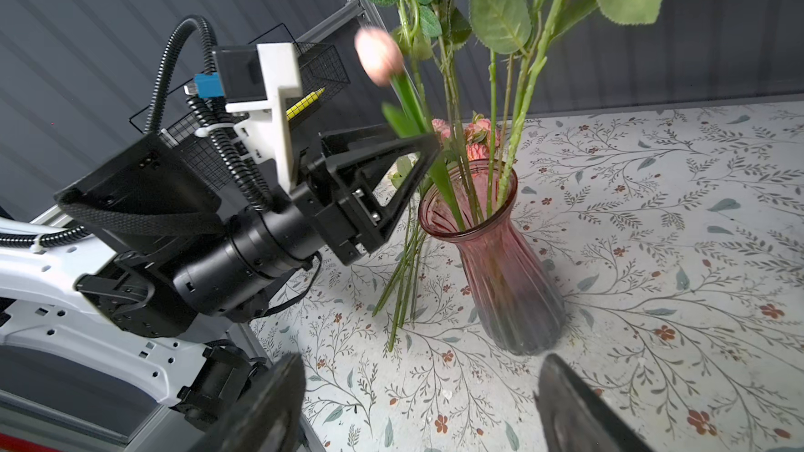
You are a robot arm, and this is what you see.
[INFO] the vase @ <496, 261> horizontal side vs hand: Right
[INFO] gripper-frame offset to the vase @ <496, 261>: Right: 76 mm / down: 98 mm / forward: 176 mm
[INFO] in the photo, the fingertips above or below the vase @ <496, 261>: Below
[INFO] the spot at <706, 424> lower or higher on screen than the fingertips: Lower
